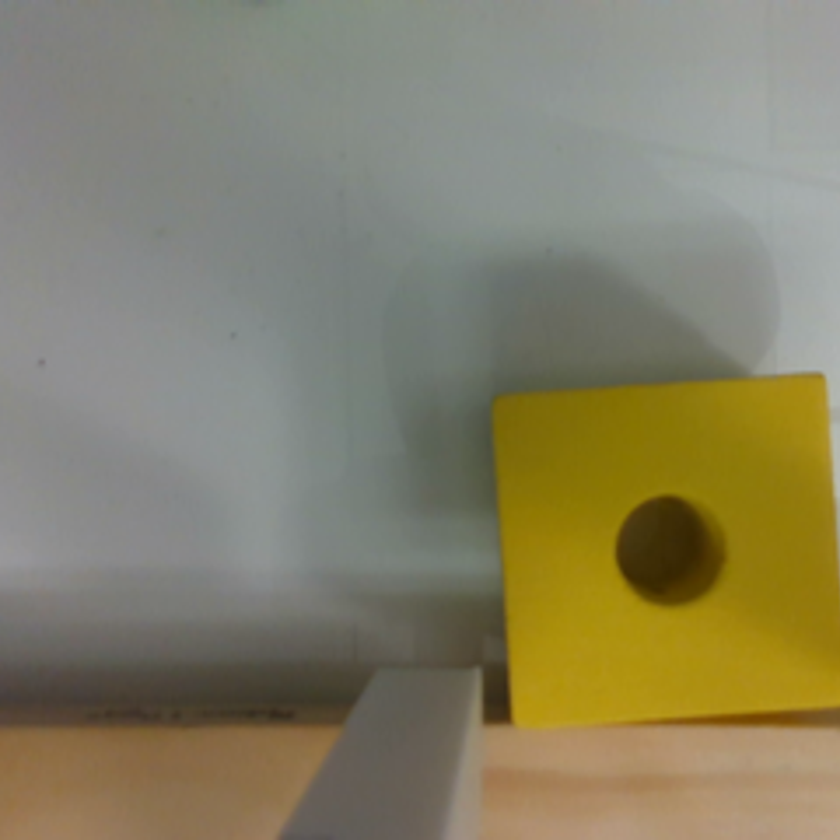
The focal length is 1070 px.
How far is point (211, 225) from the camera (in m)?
0.185
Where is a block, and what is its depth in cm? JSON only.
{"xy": [670, 551], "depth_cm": 18.0}
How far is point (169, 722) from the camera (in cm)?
16.8
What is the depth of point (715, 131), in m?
0.189
